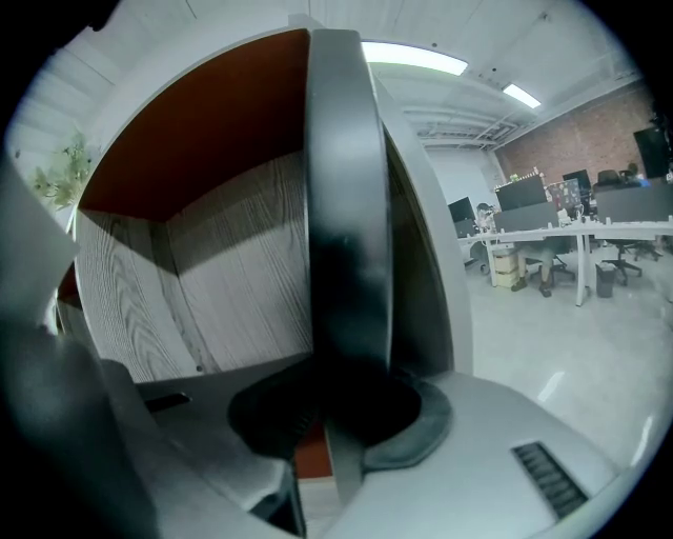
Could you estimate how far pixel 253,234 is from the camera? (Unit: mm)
164 mm.
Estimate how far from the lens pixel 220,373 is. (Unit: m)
0.171 m.
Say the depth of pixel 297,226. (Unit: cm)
16.6 cm.
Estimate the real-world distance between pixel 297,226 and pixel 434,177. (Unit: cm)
14.4 cm.
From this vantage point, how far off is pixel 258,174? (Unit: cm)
15.7 cm.
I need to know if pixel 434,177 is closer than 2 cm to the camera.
No.
